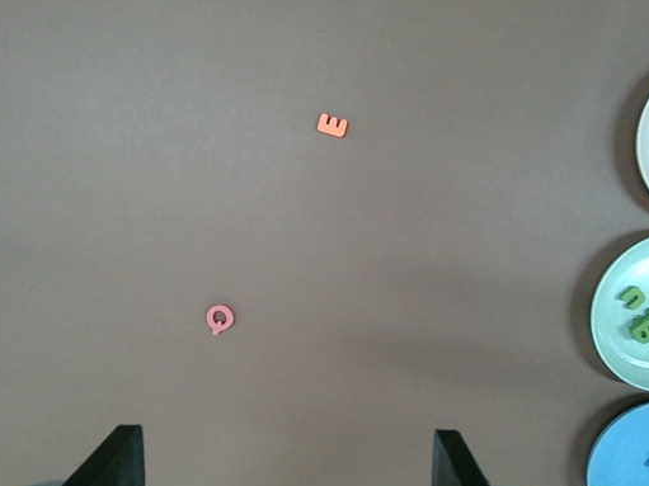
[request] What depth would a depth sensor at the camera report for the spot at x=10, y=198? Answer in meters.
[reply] 0.600 m.
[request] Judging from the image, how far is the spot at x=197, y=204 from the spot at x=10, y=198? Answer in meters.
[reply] 0.231 m.
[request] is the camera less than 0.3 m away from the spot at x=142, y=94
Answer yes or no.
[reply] No.
